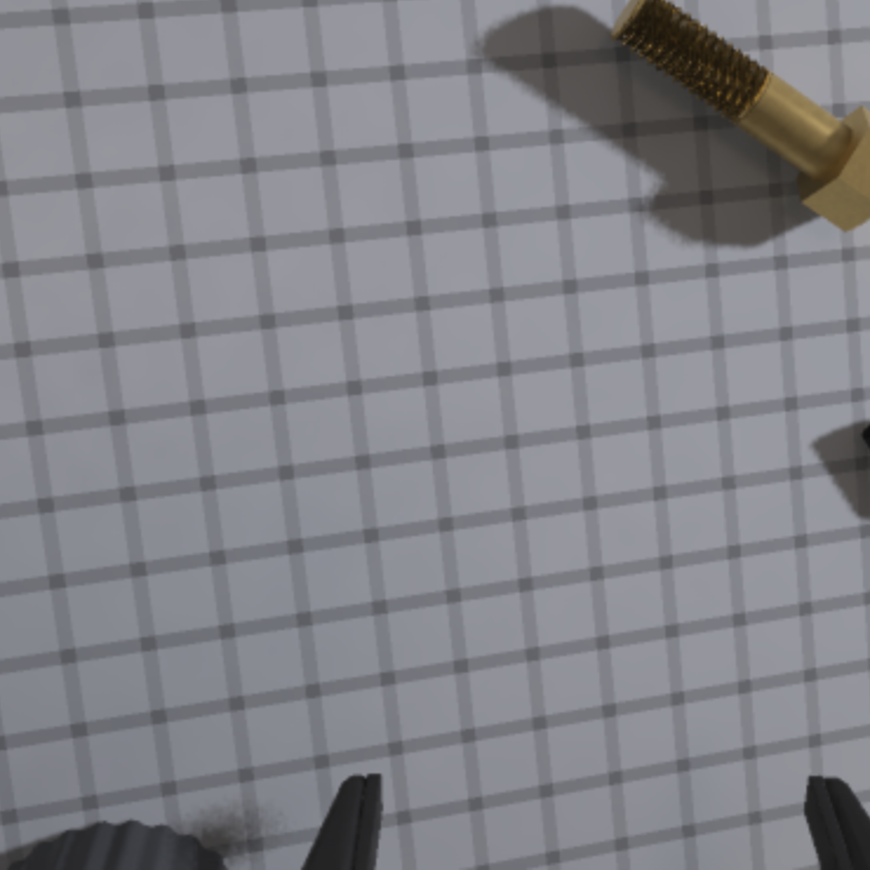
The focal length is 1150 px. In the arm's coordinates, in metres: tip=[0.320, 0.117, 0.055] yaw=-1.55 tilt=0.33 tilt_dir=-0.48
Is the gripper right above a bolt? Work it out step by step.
Bolt: at (824, 146)
Going straight down, the gripper lands at: (538, 671)
Offset right in the picture ≈ 0.033 m
Offset up in the picture ≈ 0.068 m
Picture right, in the arm's axes = (cos(yaw), sin(yaw)) = (cos(-1.55), sin(-1.55)) = (0.021, -1.000)
Picture up, in the arm's axes = (-sin(yaw), cos(yaw)) = (1.000, 0.021)
Move = offset right × picture right + offset up × picture up = 0.033 × (0.021, -1.000) + 0.068 × (1.000, 0.021) = (0.069, -0.032) m
Target = tip + move = (0.320, 0.117) + (0.069, -0.032) = (0.389, 0.085) m
Length of the move = √(0.069² + (-0.032)²) = 0.076 m
Lined up (within 0.02 m)? 0.076 ≥ 0.02, so no
